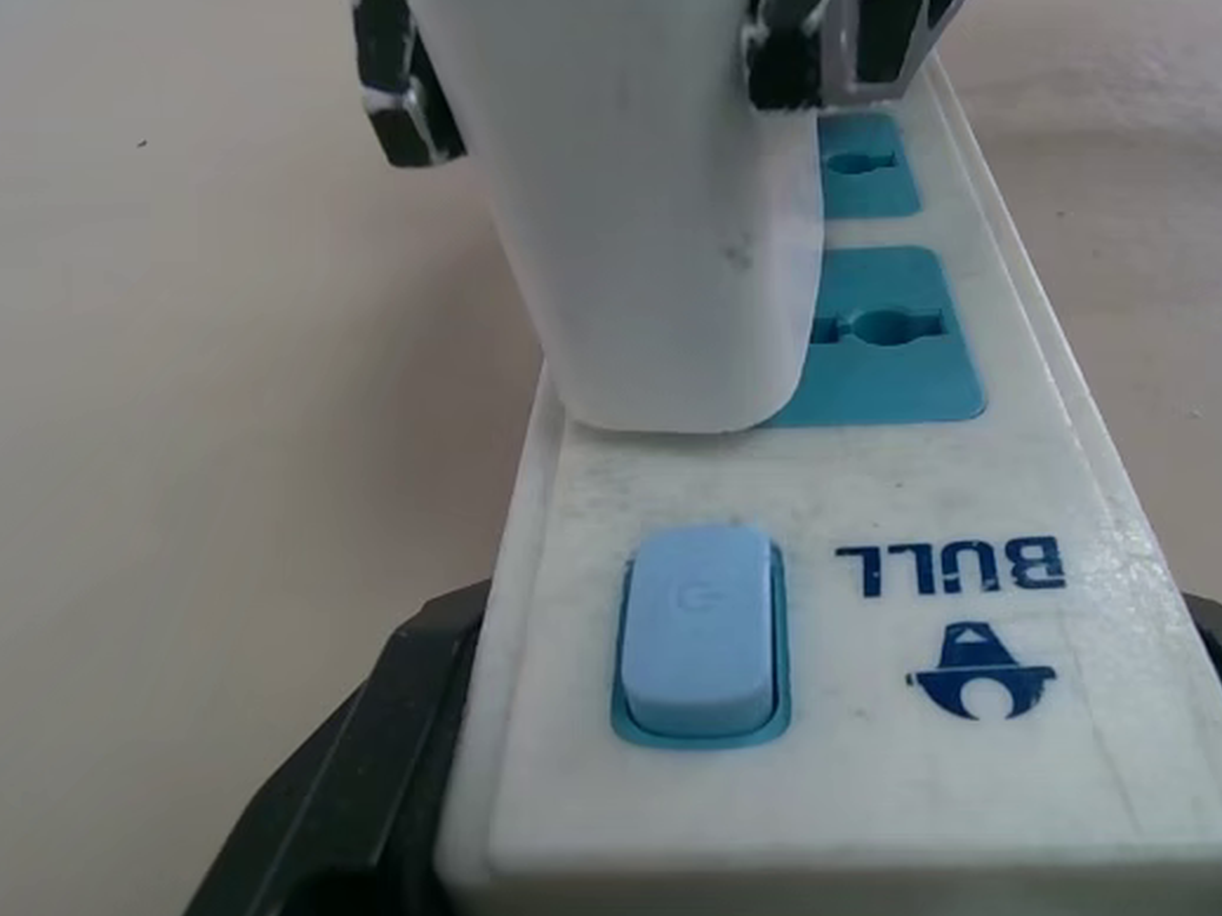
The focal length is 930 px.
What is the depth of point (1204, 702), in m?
0.07
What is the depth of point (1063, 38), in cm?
24.7
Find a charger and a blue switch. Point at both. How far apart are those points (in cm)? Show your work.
Charger: pixel (643, 206), depth ≈ 6.7 cm
Blue switch: pixel (700, 636), depth ≈ 6.9 cm
Difference in the image plane ≈ 3.2 cm
Depth difference = 6.9 − 6.7 = 0.2 cm
Straight-line distance = √(difference in the image plane² + depth difference²) = √(3.2² + 0.2²) = 3.2 cm
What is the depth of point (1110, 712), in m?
0.07
